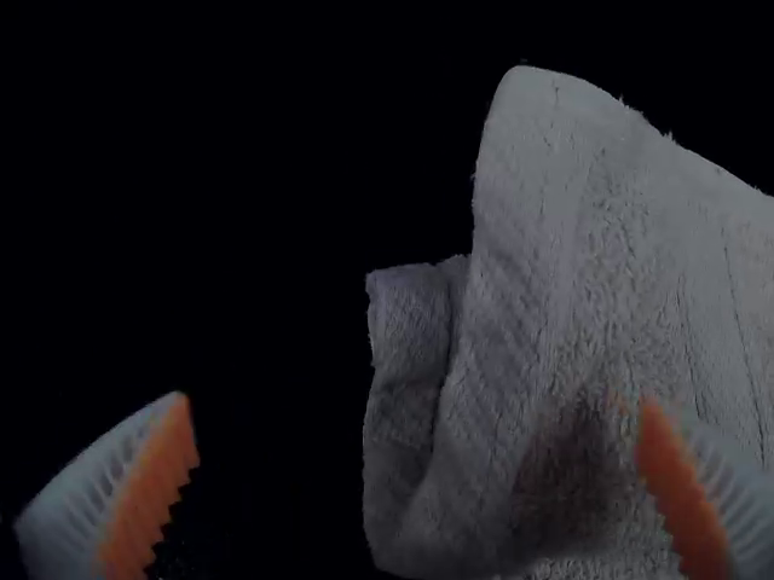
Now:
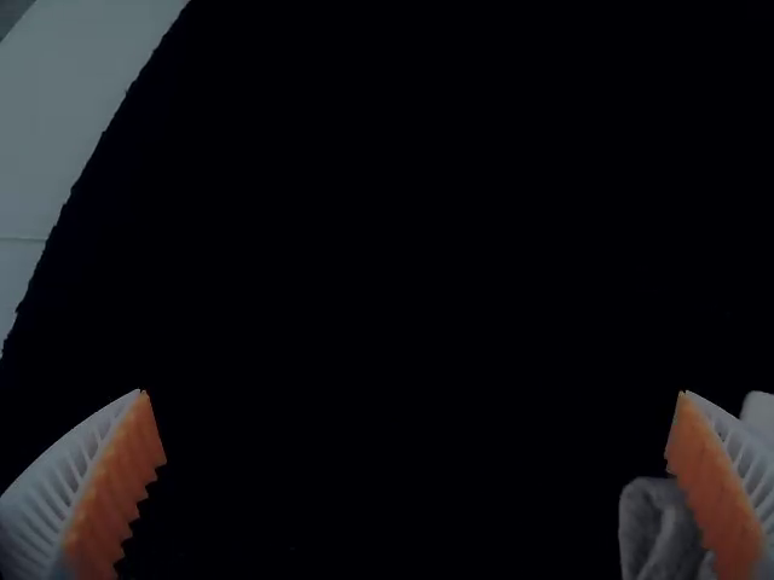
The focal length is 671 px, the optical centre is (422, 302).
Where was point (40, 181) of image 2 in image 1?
out of view
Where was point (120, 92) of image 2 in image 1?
out of view
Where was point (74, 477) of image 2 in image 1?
on the gripper
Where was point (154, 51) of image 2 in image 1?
out of view
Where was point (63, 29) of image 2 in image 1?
out of view
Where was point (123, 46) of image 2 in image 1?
out of view
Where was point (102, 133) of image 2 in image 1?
out of view
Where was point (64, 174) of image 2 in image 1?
out of view
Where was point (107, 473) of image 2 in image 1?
on the gripper
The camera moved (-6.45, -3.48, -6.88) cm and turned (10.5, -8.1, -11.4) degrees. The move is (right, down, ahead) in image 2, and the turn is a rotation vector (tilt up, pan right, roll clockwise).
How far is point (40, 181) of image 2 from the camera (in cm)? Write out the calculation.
Same point in image 1: out of view, so can't triangulate
Estimated depth ~ 32.3 cm
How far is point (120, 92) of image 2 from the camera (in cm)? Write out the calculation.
Same point in image 1: out of view, so can't triangulate
Estimated depth ~ 36.1 cm
